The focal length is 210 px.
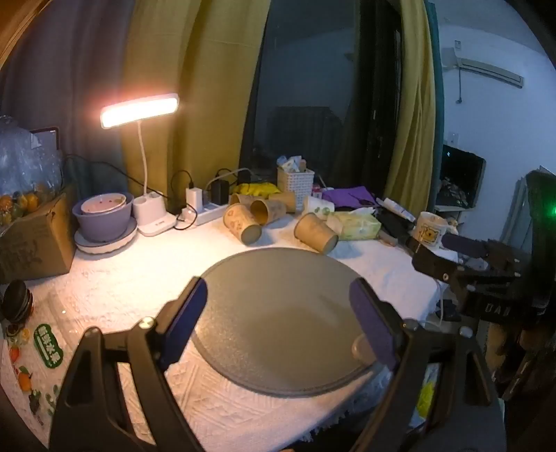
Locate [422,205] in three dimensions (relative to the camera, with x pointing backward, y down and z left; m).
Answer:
(-1.040, -0.116, -0.862)

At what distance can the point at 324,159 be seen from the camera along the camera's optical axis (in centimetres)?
108.6

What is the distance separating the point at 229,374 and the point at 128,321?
0.538 ft

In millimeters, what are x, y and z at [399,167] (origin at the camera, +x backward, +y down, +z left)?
(-1037, -328, -704)

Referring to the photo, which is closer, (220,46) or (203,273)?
(203,273)

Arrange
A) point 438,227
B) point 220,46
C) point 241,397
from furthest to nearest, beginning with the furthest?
point 438,227
point 220,46
point 241,397

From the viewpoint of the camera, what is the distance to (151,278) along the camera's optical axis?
0.322m

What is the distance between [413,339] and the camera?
2.47 inches

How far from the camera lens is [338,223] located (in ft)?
1.667

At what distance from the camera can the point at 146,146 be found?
417mm

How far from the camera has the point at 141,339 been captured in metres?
0.063

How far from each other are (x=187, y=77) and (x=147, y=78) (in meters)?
0.116

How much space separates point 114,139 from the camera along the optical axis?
0.367 m

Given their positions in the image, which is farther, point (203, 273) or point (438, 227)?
point (438, 227)

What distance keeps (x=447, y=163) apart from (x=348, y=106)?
3.664 feet

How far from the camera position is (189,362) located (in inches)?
7.91

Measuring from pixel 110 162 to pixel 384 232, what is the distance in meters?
0.755

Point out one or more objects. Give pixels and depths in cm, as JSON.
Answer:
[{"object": "white tablecloth", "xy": [114, 285], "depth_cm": 27.8}]
